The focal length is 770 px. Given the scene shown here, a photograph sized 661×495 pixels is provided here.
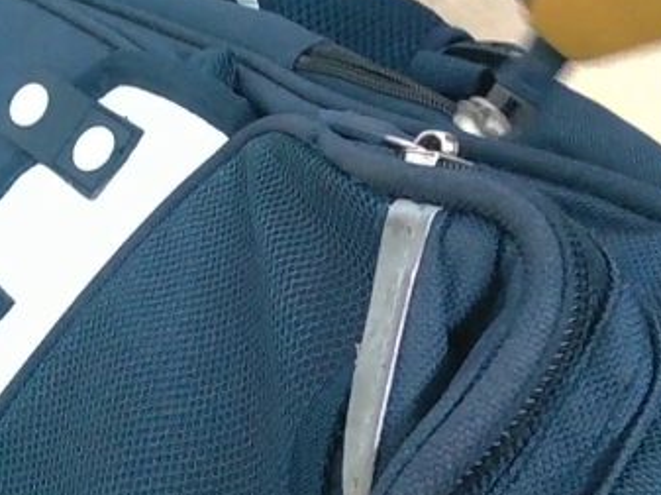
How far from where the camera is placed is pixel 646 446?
0.105 metres

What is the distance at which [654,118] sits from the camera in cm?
31.4

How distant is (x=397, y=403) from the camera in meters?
0.098

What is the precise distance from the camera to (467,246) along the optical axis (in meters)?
0.112

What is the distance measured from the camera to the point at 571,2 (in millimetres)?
113

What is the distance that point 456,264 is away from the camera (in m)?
0.110

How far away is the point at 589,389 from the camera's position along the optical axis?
105mm

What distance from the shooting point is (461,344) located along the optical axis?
0.104m

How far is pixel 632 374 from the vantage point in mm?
108
